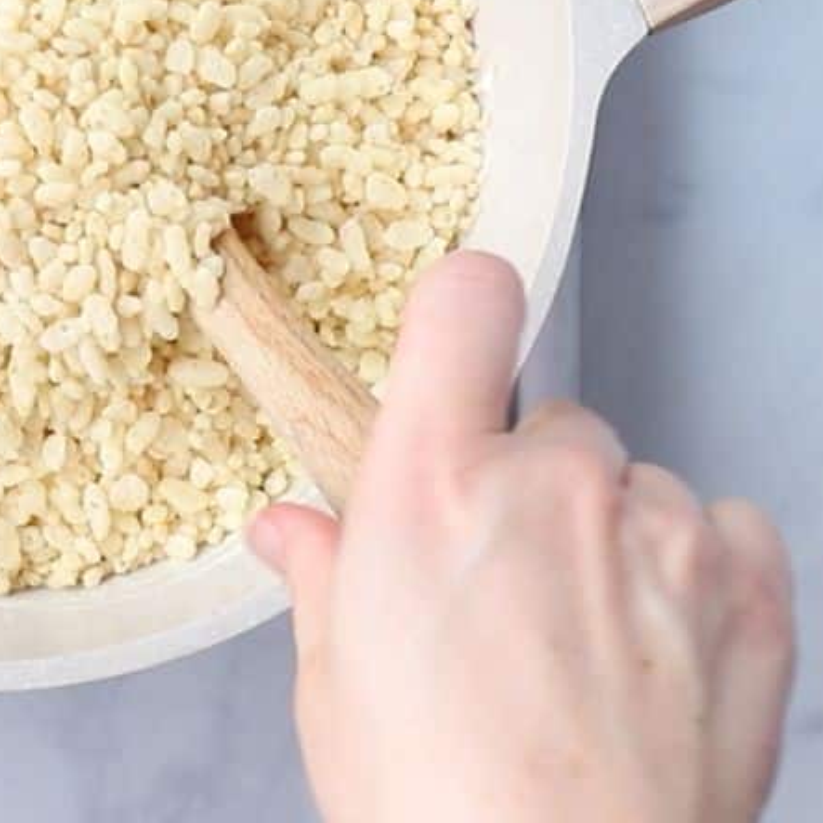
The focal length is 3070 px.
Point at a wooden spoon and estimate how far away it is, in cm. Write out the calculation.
Pixel: (290, 372)
Edges: (214, 240), (350, 495)
Size in the image = √((350 - 214)² + (495 - 240)²) = 289 px
Actual size ≈ 5.9 cm
Depth = focal length · actual size / size in the image = 3070 · 5.9 / 289 = 62.7 cm
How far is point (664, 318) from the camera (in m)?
0.78
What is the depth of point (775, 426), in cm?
77.4
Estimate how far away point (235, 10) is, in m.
0.66
